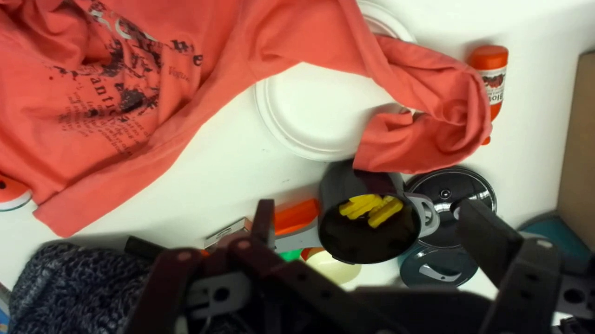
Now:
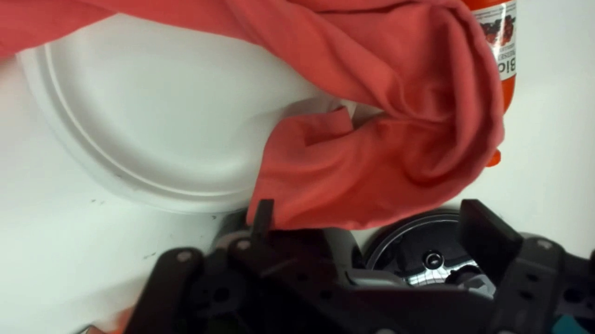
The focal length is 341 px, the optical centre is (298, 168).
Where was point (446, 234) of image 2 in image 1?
[454, 179]
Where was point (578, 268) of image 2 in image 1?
on the gripper
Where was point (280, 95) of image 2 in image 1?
[375, 101]
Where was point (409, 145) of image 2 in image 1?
[441, 132]
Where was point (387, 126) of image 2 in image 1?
[429, 119]
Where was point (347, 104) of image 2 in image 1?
[410, 109]
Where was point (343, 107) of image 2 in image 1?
[409, 111]
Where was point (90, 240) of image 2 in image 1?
[256, 171]
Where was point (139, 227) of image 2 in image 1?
[283, 165]
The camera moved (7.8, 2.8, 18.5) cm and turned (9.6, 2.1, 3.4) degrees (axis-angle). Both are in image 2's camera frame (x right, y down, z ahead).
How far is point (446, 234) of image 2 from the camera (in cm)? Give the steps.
Match in image 1: (454, 179)
Lens distortion: small
Corrected for the turn = (454, 179) rotated by (-9.6, -2.1, -3.4) degrees = (444, 227)
Disparity in y = 227 - 234 = -7 px, too small to triangulate
Depth by eye ≈ 24.1 cm
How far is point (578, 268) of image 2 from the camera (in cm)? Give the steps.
Match in image 1: it moves with the camera, so can't triangulate
Depth by eye ≈ 11.1 cm
